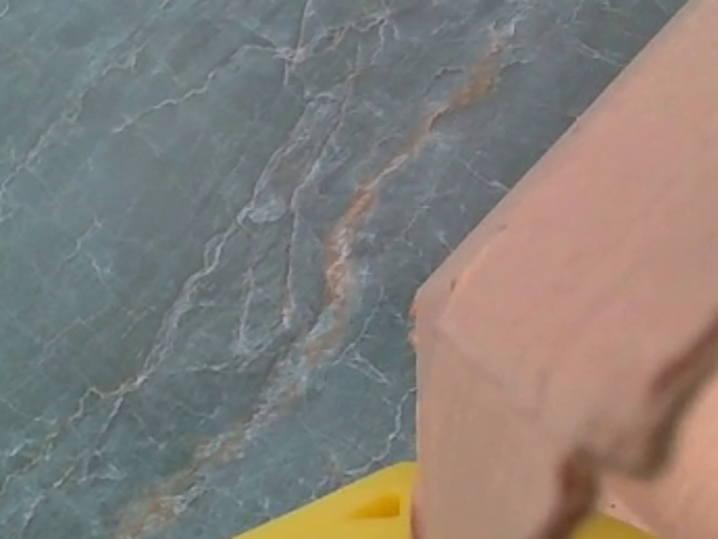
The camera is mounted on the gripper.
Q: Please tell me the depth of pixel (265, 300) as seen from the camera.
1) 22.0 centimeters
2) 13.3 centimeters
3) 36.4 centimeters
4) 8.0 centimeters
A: 1
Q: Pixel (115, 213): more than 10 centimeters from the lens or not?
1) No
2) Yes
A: 2
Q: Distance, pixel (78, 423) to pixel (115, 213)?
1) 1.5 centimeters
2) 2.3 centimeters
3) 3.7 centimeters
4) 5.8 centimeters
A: 4
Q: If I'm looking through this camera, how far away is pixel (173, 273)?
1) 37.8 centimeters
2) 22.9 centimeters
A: 2
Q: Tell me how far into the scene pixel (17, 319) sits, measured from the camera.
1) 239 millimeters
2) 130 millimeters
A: 1
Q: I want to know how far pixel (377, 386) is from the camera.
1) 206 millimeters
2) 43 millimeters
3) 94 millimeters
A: 1
